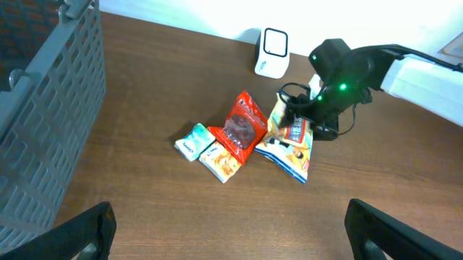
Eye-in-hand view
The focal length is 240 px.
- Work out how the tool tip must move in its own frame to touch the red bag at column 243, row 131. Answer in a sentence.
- The fingertips will meet the red bag at column 243, row 131 after a gripper-frame move of 24 millimetres to the right, 162 millimetres down and 403 millimetres forward.
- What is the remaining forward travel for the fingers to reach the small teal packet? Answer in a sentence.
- Ignoring sideways offset, the small teal packet is ahead of the fingertips along the approach axis by 354 millimetres.
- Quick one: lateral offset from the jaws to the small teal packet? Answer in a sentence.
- To be in line with the small teal packet, the fingertips should slide 81 millimetres to the left.
